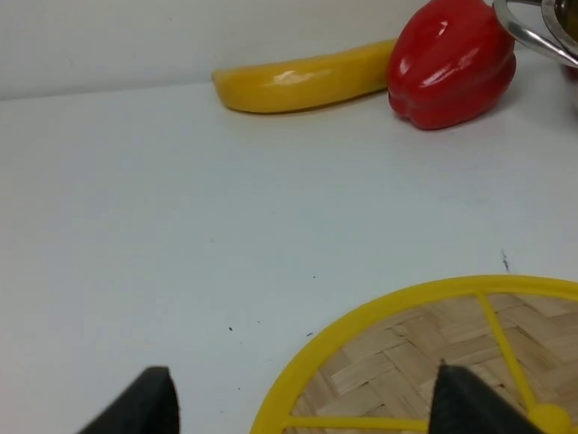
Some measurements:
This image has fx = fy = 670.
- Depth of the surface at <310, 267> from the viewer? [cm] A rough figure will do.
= 35
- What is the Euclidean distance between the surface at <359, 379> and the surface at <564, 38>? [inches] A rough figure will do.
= 9
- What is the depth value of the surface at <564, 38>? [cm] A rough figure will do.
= 38
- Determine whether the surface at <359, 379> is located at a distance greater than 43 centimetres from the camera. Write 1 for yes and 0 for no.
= 0
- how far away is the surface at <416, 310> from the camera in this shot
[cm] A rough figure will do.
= 31
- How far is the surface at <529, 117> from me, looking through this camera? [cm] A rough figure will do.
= 45
